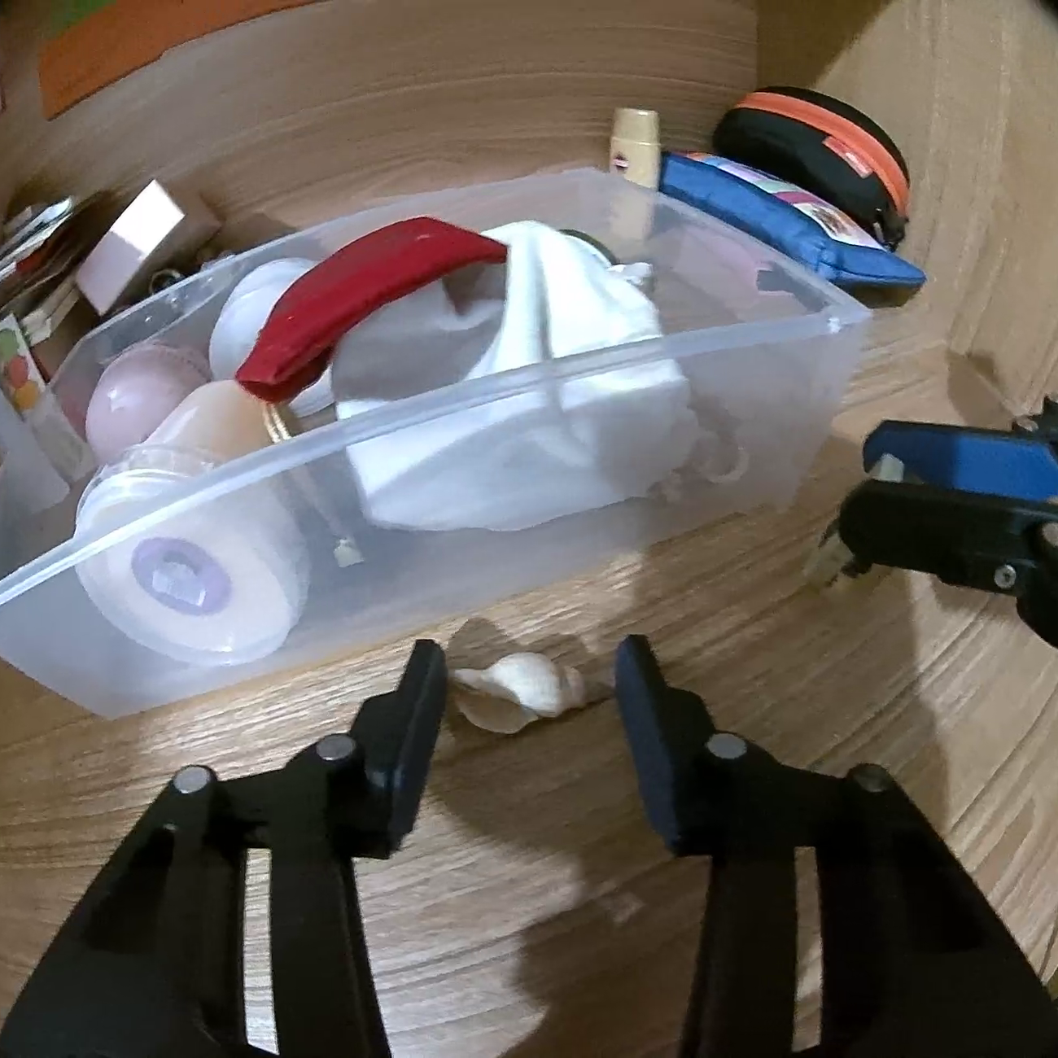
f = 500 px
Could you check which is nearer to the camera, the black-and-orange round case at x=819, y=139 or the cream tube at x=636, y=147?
The black-and-orange round case is closer to the camera.
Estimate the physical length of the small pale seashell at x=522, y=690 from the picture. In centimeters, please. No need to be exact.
Roughly 3 cm.
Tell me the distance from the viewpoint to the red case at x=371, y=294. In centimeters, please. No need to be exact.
That's 9 cm.
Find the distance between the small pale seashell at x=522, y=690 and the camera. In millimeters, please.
Estimated at 111 mm.
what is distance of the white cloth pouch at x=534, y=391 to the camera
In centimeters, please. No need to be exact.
It's roughly 9 cm from the lens.
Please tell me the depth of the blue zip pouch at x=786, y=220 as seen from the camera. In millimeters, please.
Close to 211 mm.
